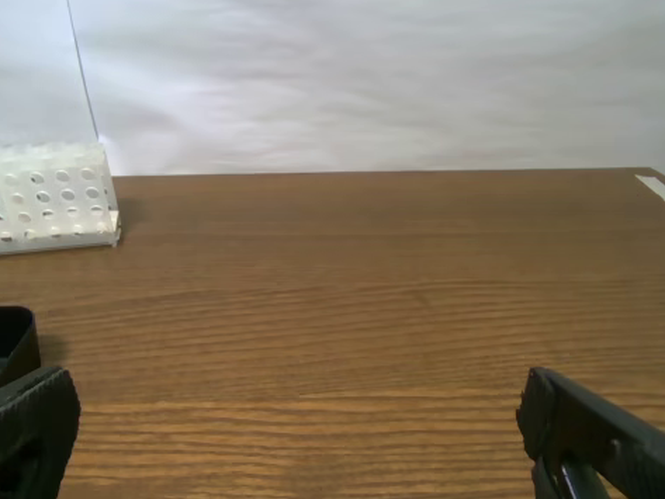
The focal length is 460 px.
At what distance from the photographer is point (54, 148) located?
16.94 inches

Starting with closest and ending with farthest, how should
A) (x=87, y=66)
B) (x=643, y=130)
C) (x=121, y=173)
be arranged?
(x=87, y=66) < (x=121, y=173) < (x=643, y=130)

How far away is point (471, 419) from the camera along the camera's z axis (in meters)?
0.306

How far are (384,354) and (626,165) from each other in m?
0.558

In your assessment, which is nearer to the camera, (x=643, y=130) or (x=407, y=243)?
(x=407, y=243)

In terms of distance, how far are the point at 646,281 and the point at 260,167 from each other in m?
0.452

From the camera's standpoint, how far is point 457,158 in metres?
0.661

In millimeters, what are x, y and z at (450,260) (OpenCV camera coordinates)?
(117, 11, 469)

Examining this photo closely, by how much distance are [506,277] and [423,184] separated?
0.214 metres

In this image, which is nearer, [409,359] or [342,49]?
[409,359]

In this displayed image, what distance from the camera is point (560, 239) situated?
0.517m

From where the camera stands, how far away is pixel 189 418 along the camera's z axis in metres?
0.291

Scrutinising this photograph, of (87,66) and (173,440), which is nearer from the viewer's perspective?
(173,440)

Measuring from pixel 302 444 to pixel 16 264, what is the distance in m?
0.337

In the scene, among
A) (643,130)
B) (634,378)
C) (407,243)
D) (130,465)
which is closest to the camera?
(130,465)

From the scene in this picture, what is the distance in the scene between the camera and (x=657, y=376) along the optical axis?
0.352 metres

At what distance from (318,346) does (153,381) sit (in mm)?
123

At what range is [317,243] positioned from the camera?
48.2 centimetres

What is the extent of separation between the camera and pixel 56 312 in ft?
1.209

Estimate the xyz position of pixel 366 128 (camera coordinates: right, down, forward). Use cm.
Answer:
(4.4, -16.1, 62.0)

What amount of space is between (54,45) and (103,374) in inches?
16.16

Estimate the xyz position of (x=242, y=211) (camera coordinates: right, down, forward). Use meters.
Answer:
(-0.106, -0.044, 0.535)

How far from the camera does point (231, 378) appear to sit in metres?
0.322
